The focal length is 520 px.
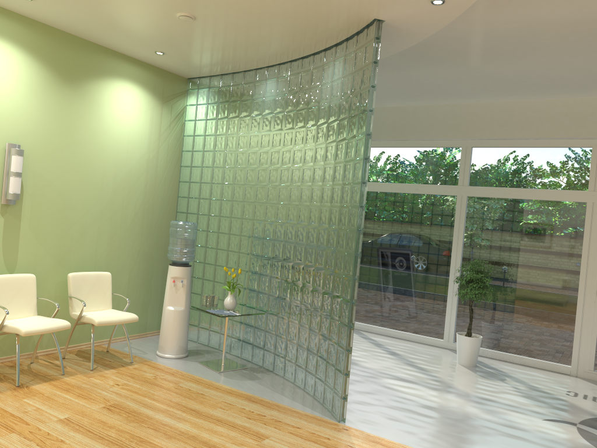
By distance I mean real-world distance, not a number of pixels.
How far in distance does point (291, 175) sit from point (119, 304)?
2.61 metres

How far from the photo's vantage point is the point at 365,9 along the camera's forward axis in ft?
13.4

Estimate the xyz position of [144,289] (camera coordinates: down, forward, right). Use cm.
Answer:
(81, 644, -192)

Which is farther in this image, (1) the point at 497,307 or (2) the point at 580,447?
(1) the point at 497,307

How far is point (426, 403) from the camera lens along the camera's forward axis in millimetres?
4977

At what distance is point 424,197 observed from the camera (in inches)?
304

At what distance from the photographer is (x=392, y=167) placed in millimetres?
8009

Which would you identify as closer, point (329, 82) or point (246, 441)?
point (246, 441)

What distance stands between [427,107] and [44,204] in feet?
17.3

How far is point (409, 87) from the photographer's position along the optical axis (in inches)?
267

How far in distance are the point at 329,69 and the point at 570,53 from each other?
2347 millimetres

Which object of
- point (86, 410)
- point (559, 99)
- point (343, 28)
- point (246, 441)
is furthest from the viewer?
point (559, 99)

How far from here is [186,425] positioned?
396 centimetres

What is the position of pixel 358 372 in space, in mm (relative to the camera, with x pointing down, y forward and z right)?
(1668, 5813, 678)

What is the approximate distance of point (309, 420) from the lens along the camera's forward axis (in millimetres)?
4278

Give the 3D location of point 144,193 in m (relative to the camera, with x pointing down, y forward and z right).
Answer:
(-0.37, 6.33, -1.88)

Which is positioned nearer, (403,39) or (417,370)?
(403,39)

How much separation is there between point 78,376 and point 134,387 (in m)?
0.59

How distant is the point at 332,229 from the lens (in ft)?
15.6

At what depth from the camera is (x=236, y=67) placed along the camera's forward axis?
6057 millimetres

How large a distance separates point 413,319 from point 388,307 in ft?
1.38

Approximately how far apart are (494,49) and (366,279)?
4101 mm

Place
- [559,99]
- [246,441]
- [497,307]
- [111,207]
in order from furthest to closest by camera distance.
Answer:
[497,307] → [559,99] → [111,207] → [246,441]
